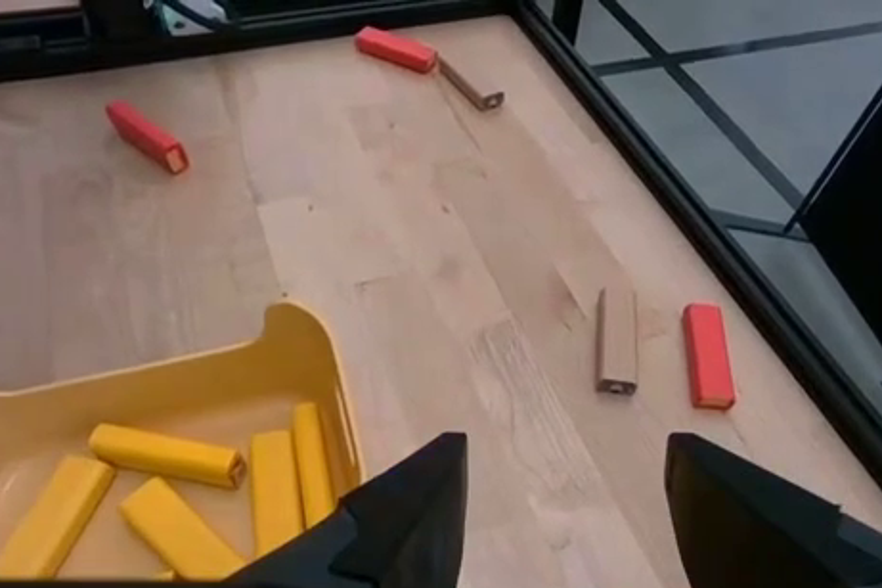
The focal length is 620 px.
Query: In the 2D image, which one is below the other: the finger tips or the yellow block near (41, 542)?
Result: the yellow block near (41, 542)
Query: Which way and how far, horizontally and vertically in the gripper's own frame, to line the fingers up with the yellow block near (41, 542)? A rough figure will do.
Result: left 24 cm, down 14 cm
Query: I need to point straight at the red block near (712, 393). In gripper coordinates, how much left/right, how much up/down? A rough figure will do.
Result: right 11 cm, down 11 cm
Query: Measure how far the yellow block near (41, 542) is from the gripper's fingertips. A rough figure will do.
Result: 31 cm
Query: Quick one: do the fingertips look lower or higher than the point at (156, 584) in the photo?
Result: higher
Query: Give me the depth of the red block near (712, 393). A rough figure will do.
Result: 38 cm
